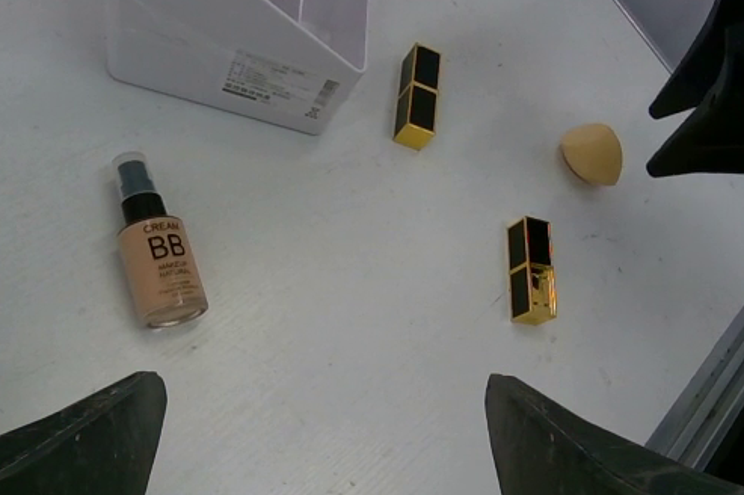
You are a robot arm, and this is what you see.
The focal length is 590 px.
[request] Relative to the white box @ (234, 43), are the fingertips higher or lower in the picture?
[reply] lower
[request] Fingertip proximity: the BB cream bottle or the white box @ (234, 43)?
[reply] the BB cream bottle
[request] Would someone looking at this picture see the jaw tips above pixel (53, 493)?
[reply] yes
